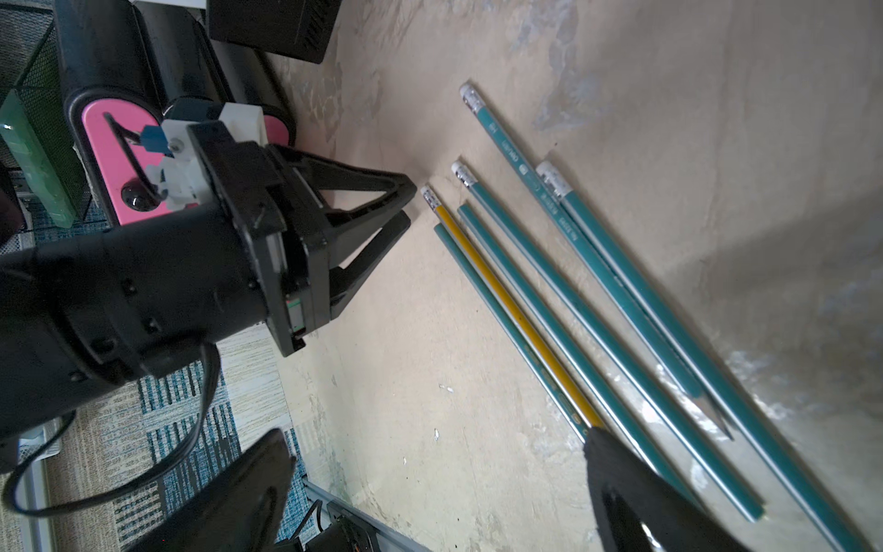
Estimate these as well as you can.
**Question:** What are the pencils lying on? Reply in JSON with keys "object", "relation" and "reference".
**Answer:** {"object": "pencils", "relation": "on", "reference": "table"}

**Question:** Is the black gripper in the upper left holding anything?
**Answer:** No, it's empty

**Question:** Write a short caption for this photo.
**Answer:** A black robot gripper reaches over a table where several pencils lie side by side.

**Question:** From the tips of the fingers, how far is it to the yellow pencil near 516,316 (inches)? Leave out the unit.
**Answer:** 3.6

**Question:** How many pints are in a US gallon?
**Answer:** 8 pints

